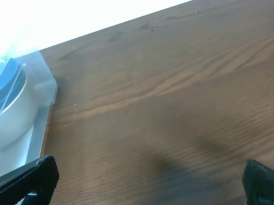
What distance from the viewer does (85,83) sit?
1.351ft

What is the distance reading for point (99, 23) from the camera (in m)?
0.573

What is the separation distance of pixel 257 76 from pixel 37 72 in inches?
15.42

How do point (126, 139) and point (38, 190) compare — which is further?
point (126, 139)

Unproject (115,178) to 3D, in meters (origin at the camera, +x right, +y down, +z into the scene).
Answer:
(-0.027, 0.096, 0.244)

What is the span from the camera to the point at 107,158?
26.8 centimetres

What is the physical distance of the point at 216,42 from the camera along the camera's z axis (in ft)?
1.258

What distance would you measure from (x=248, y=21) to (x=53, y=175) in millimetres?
466

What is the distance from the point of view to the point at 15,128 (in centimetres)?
29.9

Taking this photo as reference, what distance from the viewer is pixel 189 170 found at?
0.733ft

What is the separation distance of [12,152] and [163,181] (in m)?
0.230

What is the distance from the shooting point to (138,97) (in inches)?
13.23

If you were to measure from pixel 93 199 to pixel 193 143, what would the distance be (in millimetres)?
140

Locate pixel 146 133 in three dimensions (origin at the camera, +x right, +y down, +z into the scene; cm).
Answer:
(1.4, 4.5, 27.9)

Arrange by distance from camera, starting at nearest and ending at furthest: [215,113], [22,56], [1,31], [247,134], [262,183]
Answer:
[262,183] < [247,134] < [215,113] < [22,56] < [1,31]

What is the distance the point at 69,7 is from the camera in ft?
1.754

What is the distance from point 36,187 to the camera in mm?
83

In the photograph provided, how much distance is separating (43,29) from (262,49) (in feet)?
1.797

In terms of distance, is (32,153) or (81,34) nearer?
(32,153)

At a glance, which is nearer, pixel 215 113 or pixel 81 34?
pixel 215 113

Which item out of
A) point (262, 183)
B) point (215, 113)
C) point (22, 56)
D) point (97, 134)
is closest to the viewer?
point (262, 183)

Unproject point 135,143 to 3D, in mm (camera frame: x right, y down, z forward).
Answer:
(-2, 57, 273)

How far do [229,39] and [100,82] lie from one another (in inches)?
10.75
